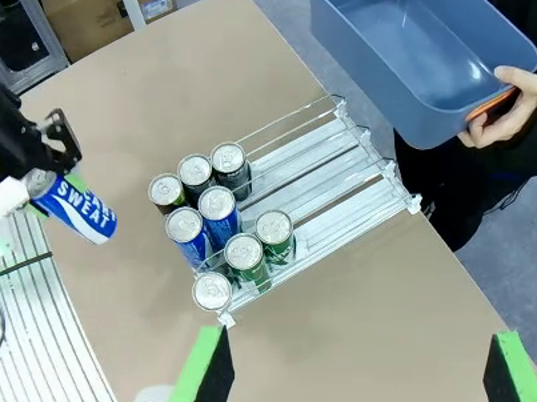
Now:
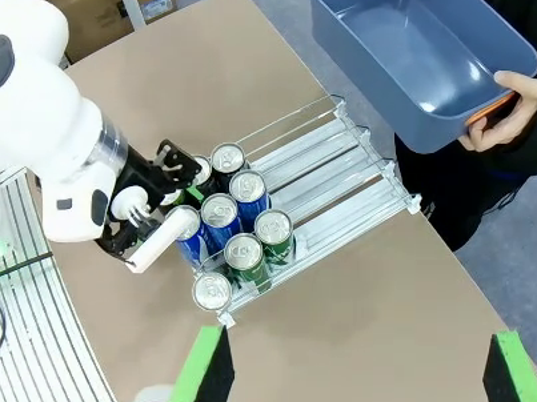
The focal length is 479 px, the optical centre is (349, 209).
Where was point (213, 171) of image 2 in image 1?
[213, 170]
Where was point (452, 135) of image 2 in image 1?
[452, 130]
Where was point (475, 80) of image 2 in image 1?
[475, 76]
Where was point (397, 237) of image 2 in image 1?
[398, 237]
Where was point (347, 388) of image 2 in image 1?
[347, 388]
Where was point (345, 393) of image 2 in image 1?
[346, 393]
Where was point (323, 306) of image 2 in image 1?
[323, 306]
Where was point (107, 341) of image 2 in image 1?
[107, 341]
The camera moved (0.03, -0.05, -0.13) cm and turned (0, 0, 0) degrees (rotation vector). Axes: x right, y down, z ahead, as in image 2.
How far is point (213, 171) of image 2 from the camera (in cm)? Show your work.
Match in image 1: (213, 170)
Lens distortion: small
Corrected for the turn = (213, 170) rotated by (0, 0, 0) degrees = (213, 170)
Parallax in y = 170 - 171 = -1 px, too small to triangulate
Estimated depth ≈ 69.5 cm
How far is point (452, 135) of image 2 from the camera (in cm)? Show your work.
Match in image 1: (452, 130)
Lens distortion: small
Corrected for the turn = (452, 130) rotated by (0, 0, 0) degrees = (452, 130)
Parallax in y = 130 - 135 = -5 px, too small to triangulate
Estimated depth ≈ 55.2 cm
